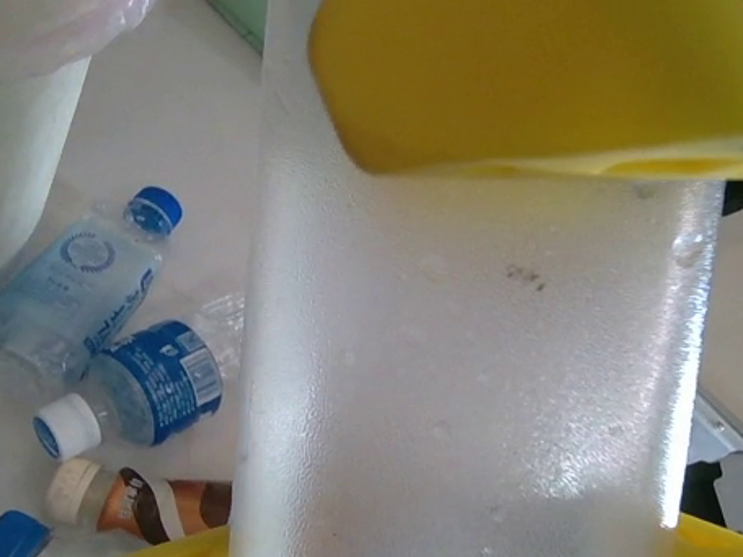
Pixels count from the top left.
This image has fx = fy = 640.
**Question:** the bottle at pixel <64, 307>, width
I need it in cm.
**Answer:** 5.9

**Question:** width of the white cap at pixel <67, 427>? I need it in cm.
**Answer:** 2.9

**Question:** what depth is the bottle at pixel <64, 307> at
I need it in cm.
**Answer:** 34.4

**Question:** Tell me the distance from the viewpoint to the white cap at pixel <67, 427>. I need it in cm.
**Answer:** 32.5

